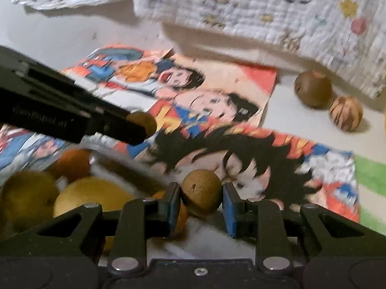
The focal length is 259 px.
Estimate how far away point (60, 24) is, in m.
0.572
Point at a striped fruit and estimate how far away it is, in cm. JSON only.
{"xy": [346, 113], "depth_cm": 30.8}
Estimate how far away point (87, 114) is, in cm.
14.0
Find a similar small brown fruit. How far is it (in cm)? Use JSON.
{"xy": [201, 191], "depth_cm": 13.1}
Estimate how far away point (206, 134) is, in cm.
30.7
